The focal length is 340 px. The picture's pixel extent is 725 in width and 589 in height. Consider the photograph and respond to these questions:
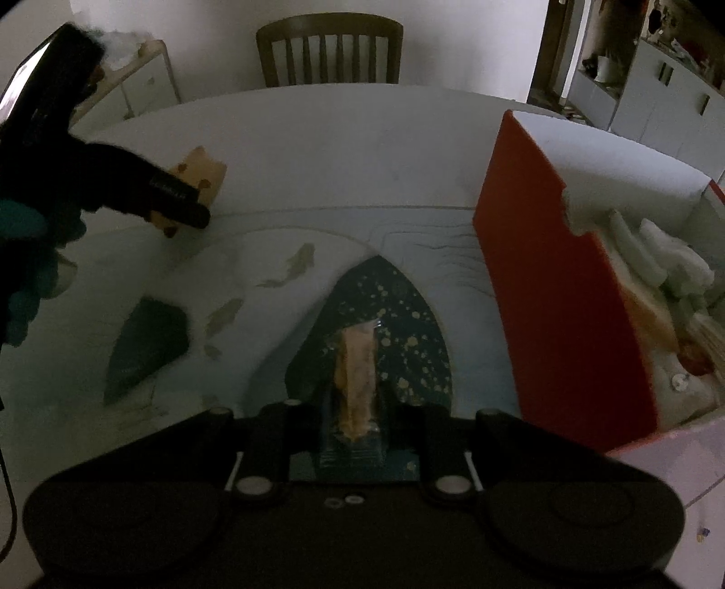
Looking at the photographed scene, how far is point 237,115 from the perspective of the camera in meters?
0.38

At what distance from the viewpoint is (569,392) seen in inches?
5.33

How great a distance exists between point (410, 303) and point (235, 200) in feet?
0.61

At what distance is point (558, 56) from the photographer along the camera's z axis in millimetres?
1815

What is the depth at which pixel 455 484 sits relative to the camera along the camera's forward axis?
5.6cm

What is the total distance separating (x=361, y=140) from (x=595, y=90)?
2.65 metres

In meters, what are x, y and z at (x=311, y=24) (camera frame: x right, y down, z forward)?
(-0.139, -0.860, 0.737)

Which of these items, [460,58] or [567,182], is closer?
[567,182]

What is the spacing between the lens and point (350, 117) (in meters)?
0.37

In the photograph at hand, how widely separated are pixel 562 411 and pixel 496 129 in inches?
14.57

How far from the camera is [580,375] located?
127 millimetres

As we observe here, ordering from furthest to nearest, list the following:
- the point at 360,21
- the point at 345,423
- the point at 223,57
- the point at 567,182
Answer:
1. the point at 223,57
2. the point at 360,21
3. the point at 567,182
4. the point at 345,423

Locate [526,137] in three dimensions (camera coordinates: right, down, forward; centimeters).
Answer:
(9.9, -10.1, 16.0)

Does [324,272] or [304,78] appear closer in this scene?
[324,272]

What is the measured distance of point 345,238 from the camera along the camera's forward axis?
0.26 m

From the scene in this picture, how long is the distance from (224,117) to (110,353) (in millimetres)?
349

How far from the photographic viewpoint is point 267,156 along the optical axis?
1.064 feet

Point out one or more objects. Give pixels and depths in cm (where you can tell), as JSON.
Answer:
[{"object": "red box", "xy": [558, 291], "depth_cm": 14.8}, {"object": "toy", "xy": [200, 175], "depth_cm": 23.5}, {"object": "clear-wrapped orange snack bar", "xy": [356, 363]}, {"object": "painted mat", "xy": [399, 327], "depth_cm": 21.9}]
